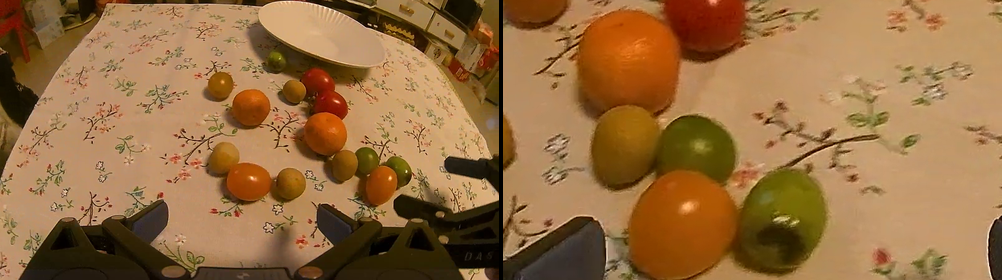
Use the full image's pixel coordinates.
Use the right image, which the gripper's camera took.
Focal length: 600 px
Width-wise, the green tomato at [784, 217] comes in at 27mm.
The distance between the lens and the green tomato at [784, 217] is 176mm.
